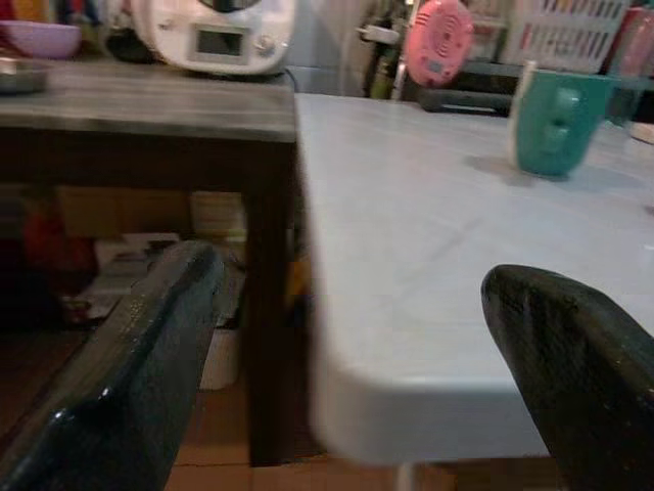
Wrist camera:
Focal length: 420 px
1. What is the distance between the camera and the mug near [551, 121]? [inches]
That's 14.4 in.
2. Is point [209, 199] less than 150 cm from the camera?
yep
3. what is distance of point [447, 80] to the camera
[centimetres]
Its depth is about 79.1 cm.
